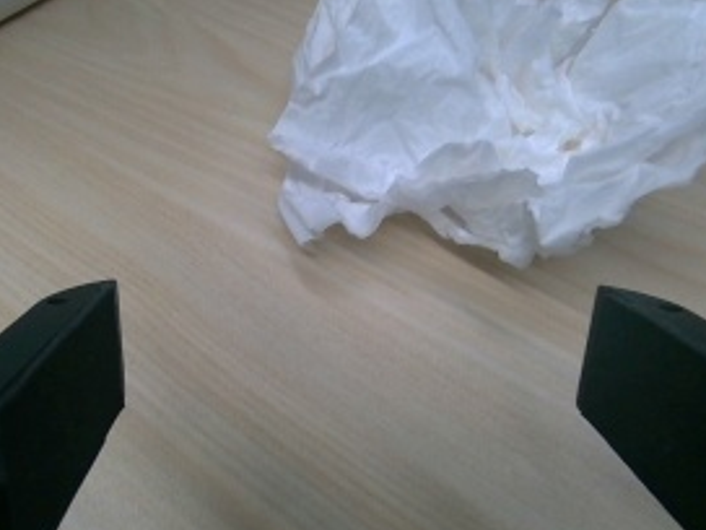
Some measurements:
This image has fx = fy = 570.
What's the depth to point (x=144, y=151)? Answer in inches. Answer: Somewhere near 6.9 in.
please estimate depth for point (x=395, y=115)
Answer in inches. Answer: 6.2 in, roughly.
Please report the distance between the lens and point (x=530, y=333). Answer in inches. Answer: Depth: 5.9 in.
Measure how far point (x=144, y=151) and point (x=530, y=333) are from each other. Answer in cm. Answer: Looks like 12.7 cm.
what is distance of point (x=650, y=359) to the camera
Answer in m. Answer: 0.082 m.
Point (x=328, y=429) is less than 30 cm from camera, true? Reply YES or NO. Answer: YES.
